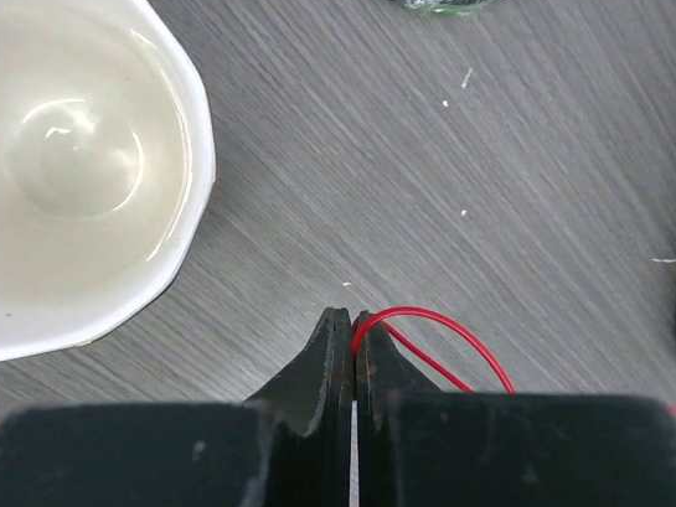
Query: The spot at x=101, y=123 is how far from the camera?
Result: 7.6 inches
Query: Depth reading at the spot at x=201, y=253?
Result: 8.4 inches
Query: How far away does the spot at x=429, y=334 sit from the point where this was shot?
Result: 10.0 inches
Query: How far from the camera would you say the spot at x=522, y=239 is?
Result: 10.4 inches
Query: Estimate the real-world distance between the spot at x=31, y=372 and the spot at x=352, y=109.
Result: 6.9 inches
